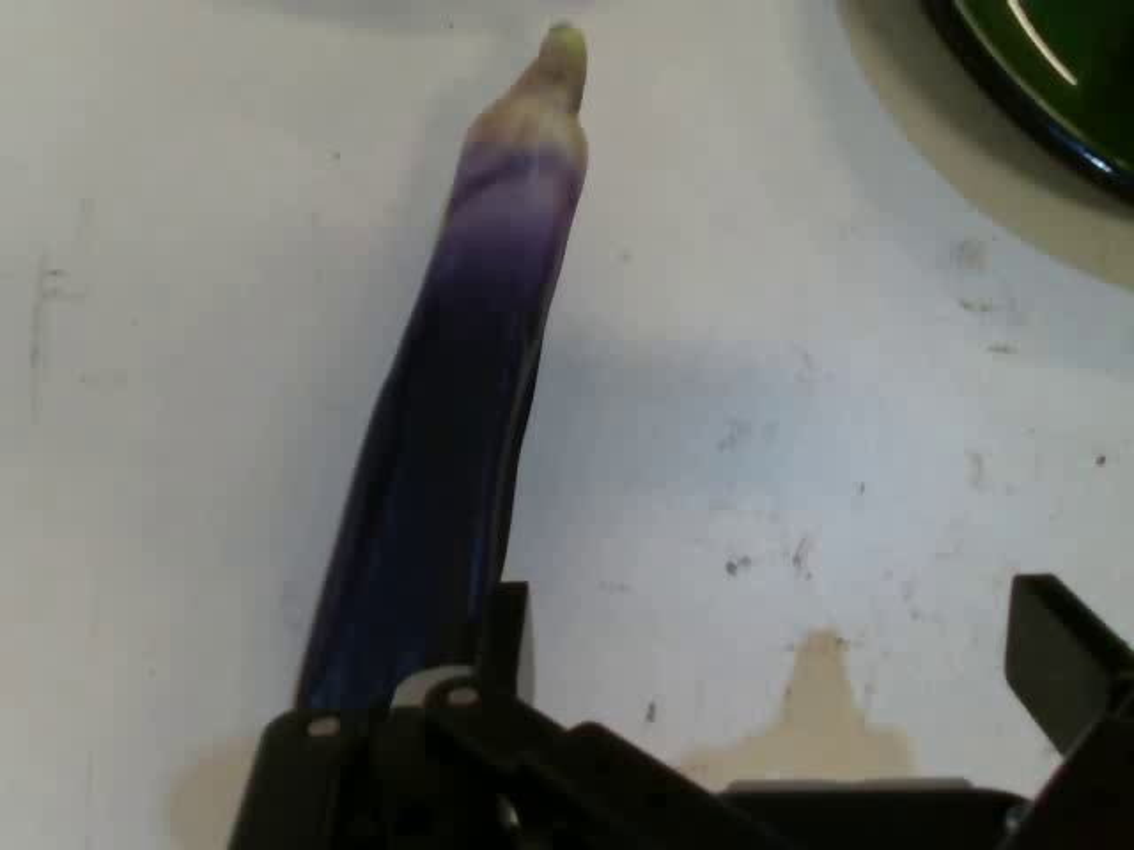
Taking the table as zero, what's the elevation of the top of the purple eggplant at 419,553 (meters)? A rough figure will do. Roughly 0.04m.
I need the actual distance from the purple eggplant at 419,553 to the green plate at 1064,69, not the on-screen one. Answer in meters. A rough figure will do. Roughly 0.21m.
